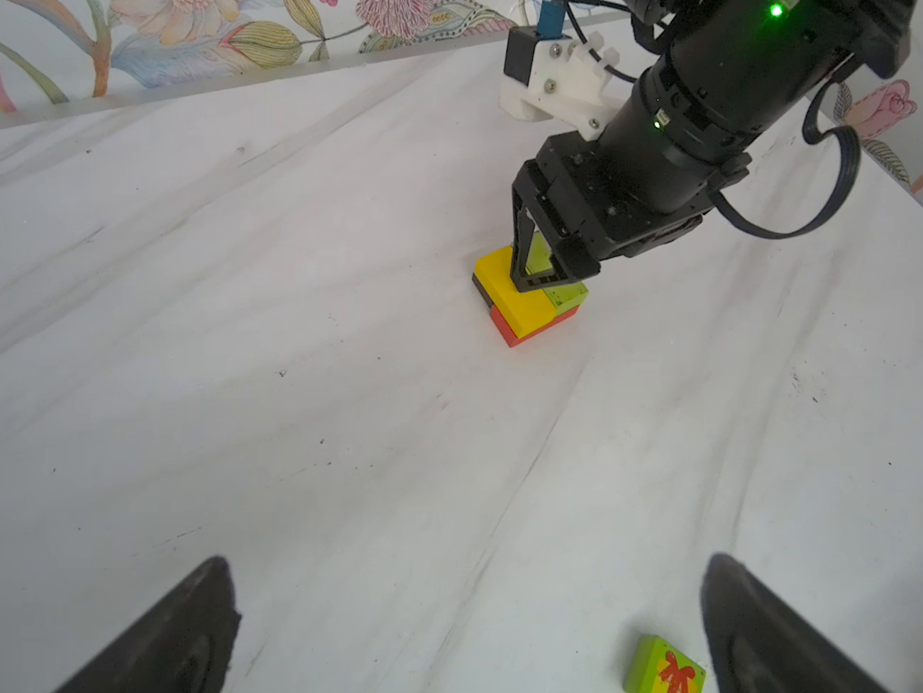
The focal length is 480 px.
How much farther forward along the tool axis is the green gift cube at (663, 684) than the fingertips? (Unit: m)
roughly 0.076 m
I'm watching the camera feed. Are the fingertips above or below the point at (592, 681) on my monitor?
above
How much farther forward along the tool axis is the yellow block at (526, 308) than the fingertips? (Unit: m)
roughly 0.235 m
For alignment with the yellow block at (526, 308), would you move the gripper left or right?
right
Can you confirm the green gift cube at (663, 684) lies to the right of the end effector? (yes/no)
yes
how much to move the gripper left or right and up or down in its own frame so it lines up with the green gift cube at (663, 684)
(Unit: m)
0.100 m to the right / 0.179 m down
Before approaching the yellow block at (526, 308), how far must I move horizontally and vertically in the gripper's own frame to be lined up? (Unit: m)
0.042 m to the right / 0.058 m down
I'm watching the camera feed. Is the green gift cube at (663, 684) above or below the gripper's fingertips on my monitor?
below
